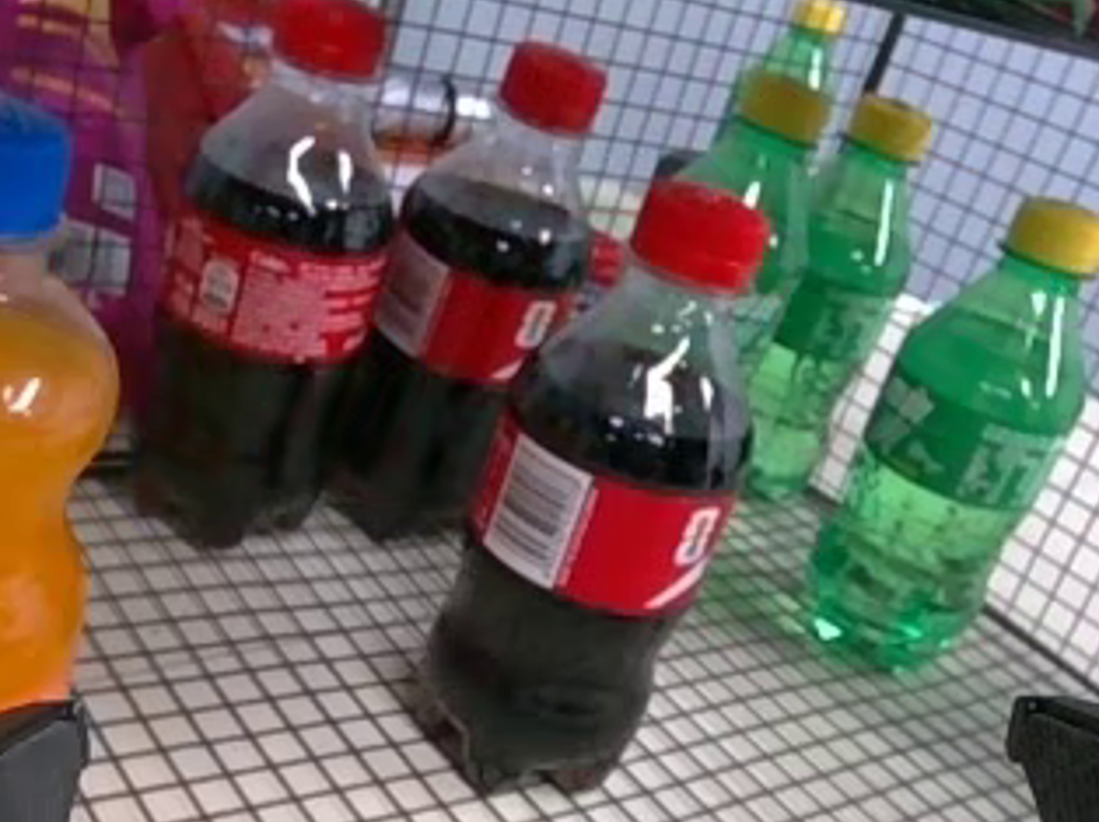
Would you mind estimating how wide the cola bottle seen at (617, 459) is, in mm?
57 mm

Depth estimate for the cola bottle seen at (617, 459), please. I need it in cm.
30.7 cm

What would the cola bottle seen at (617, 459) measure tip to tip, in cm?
14.9 cm

